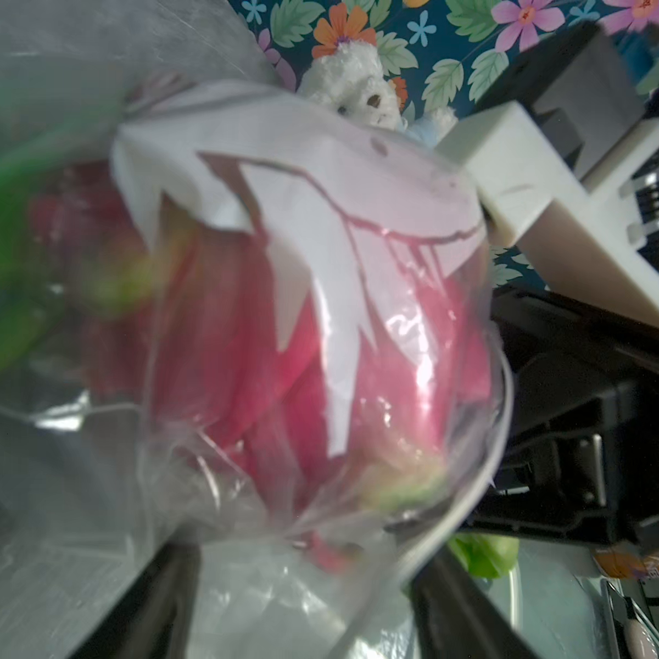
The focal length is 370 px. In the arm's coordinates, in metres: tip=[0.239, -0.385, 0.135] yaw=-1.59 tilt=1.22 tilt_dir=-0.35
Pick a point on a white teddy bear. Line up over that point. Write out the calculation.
White teddy bear: at (344, 81)
Spot straight below the gripper: (134, 572)
Gap right in the picture ≈ 0.076 m
Gap up in the picture ≈ 0.432 m
Picture right, in the arm's axes = (cos(yaw), sin(yaw)) = (cos(-1.59), sin(-1.59)) = (-0.019, -1.000)
Picture up, in the arm's axes = (-sin(yaw), cos(yaw)) = (1.000, -0.019)
Move = gap right · picture right + gap up · picture up = 0.076 · (-0.019, -1.000) + 0.432 · (1.000, -0.019) = (0.431, -0.084) m
New position = tip + move = (0.239, -0.385) + (0.431, -0.084) = (0.670, -0.469) m
Length of the move = √(0.431² + (-0.084)²) = 0.439 m
Lined up to begin with (within 0.02 m)? 0.439 ≥ 0.02, so no
